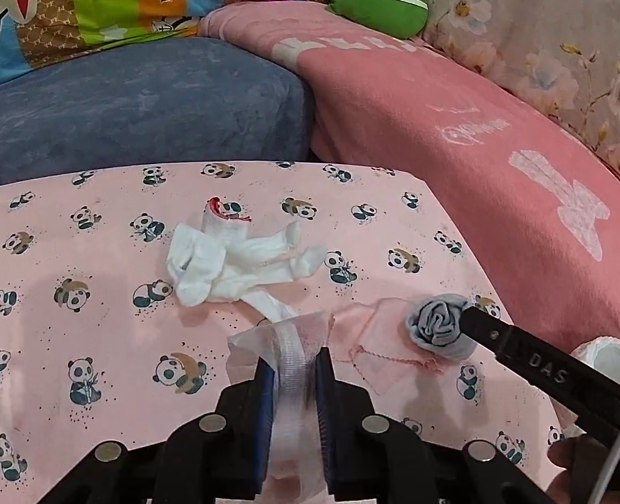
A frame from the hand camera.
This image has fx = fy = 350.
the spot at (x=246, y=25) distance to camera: 695 millimetres
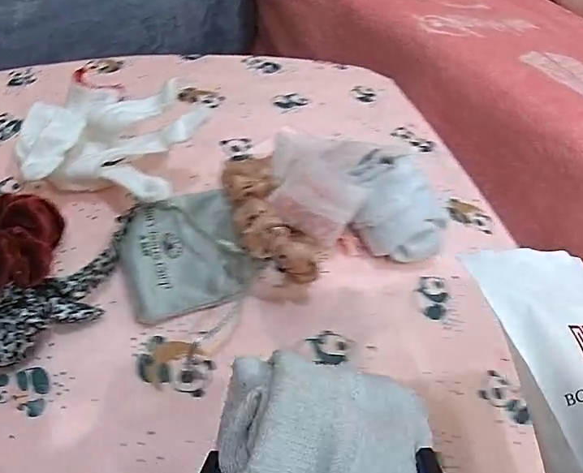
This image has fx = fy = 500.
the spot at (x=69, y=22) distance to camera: 526 millimetres
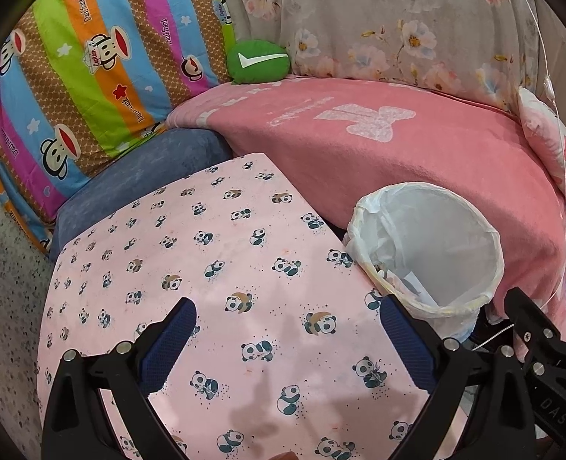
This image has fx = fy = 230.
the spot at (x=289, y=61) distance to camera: 1032 millimetres
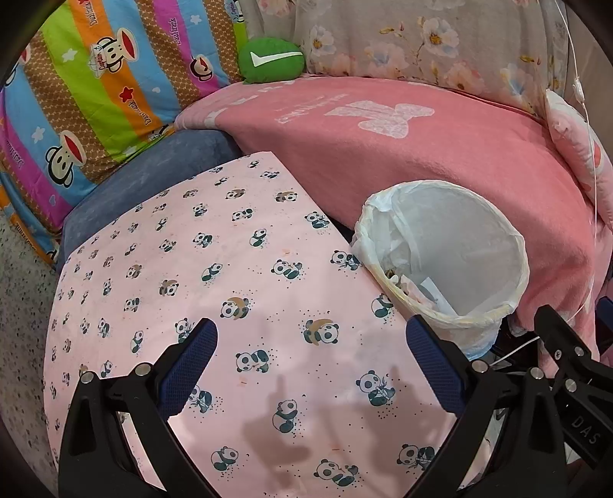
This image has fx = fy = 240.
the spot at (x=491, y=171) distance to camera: 311 millimetres
